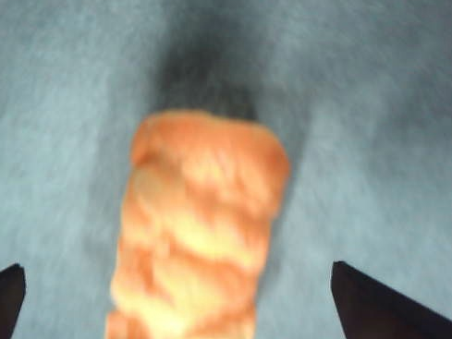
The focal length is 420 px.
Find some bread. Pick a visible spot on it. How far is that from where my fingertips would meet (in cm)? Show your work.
Where the fingertips would meet: pixel (180, 276), depth ≈ 12.3 cm
Bread: pixel (205, 186), depth ≈ 13.8 cm
Ahead = object depth - fingertip depth = 13.8 - 12.3 = 1.5 cm
Right of the fingertips ≈ 0.8 cm
Down from the fingertips ≈ -2.6 cm
Straight-line distance = √(ahead² + right² + down²) = √(1.5² + 0.8² + (-2.6)²) = 3.1 cm
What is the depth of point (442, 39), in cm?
15.2
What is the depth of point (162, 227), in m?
0.142
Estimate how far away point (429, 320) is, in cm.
8.5
